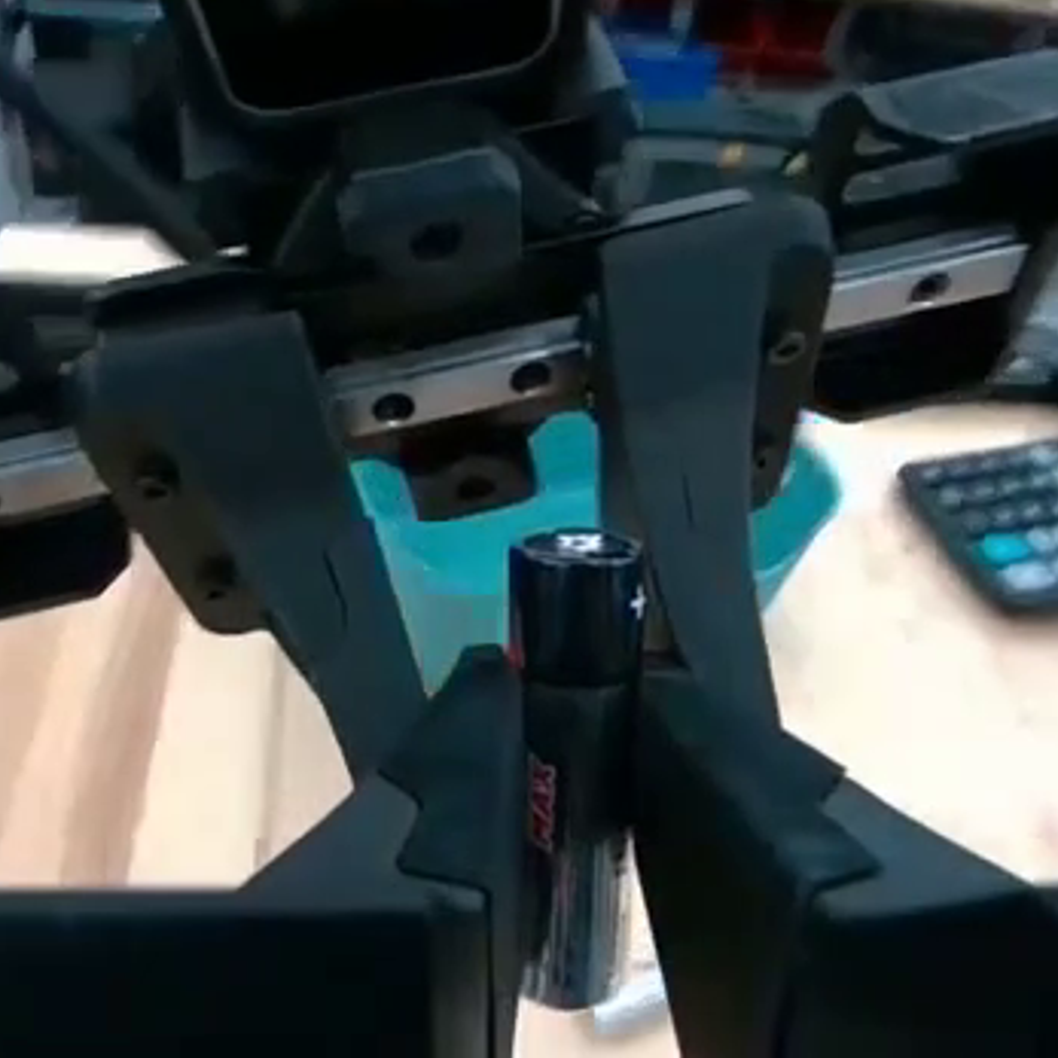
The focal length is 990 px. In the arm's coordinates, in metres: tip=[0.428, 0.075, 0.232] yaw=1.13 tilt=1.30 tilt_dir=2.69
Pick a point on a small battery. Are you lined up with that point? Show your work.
Small battery: at (577, 565)
Going straight down, the gripper lands at: (575, 680)
Gap right in the image ≈ -0.002 m
Gap up in the image ≈ -0.005 m, ignoring height (the point only appears above the landing spot because of the viewpoint)
Image right, in the arm's axes = (cos(yaw), sin(yaw)) = (cos(1.13), sin(1.13)) = (0.427, 0.904)
Image up, in the arm's axes = (-sin(yaw), cos(yaw)) = (-0.904, 0.427)
Move = gap right × image right + gap up × image up = -0.002 × (0.427, 0.904) + (-0.005) × (-0.904, 0.427) = (0.004, -0.004) m
New position = tip + move = (0.428, 0.075) + (0.004, -0.004) = (0.432, 0.071) m
Distance to move = √(0.004² + (-0.004)²) = 0.006 m
Lined up (within 0.02 m)? 0.006 < 0.02, so yes
